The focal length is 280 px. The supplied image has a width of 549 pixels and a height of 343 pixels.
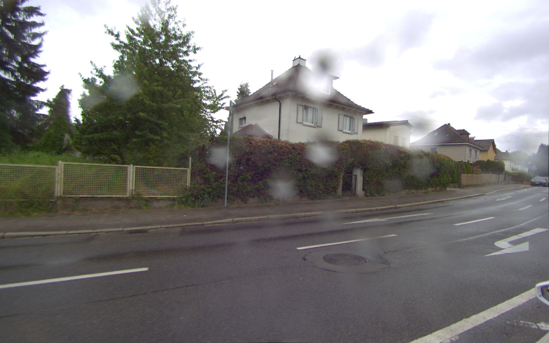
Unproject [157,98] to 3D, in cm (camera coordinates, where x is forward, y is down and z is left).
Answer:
(1191, -306, 506)

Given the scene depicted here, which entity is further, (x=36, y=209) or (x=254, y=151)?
(x=254, y=151)

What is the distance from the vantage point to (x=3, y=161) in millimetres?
8946

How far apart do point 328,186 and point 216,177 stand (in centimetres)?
565

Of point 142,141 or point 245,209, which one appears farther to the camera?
point 142,141

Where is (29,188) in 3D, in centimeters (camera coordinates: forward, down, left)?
(844, 43, 741)

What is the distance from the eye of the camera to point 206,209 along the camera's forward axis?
29.6ft

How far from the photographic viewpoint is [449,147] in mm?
48429

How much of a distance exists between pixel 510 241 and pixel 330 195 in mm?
7735

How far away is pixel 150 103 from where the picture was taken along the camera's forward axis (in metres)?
11.2

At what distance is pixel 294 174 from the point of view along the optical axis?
12388mm

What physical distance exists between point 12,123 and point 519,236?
3814cm

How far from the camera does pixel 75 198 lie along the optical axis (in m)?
8.85

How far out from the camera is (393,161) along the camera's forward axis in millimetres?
16052

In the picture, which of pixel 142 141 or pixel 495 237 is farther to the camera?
pixel 142 141

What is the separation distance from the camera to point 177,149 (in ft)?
37.4

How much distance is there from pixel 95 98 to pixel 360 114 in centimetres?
1994

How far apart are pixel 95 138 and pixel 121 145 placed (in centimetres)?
184

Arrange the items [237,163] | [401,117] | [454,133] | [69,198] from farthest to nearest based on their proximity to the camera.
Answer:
[454,133]
[401,117]
[237,163]
[69,198]

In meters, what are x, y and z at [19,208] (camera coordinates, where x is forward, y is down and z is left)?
(7.95, 0.95, 7.28)

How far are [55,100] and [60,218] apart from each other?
27324 mm

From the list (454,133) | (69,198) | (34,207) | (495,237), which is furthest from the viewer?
(454,133)

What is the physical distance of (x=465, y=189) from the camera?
19.9 metres
